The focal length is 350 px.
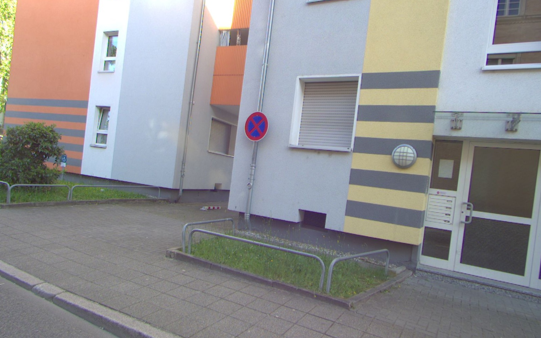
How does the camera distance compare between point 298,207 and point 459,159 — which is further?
point 298,207

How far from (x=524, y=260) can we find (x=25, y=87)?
1831cm

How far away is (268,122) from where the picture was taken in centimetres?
703

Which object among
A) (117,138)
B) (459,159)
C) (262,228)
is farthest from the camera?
(117,138)

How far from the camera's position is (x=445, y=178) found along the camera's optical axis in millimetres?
6049

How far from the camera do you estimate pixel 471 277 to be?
18.5 feet

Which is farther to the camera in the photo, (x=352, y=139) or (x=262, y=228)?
(x=262, y=228)

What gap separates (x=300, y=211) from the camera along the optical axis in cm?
684

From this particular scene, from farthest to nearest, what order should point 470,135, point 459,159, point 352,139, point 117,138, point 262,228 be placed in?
point 117,138, point 262,228, point 352,139, point 459,159, point 470,135

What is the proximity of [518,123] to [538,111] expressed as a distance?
1.28 feet

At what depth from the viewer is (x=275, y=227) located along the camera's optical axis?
7.18 metres

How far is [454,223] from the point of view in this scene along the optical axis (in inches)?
233

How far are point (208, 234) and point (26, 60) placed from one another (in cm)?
1379

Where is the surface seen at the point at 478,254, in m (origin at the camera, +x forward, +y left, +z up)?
(5.71, -3.36, -1.34)

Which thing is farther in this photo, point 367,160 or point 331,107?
point 331,107

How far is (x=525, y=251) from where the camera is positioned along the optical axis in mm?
5426

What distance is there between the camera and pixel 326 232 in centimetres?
676

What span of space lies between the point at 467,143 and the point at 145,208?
8.18 m

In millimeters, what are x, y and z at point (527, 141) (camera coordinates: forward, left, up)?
(5358, -3844, 386)

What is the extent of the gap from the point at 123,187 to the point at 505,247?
38.0 ft

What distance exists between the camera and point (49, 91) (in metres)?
14.5

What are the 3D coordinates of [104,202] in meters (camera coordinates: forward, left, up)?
(9.77, 4.75, -0.93)

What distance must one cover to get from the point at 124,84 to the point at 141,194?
167 inches
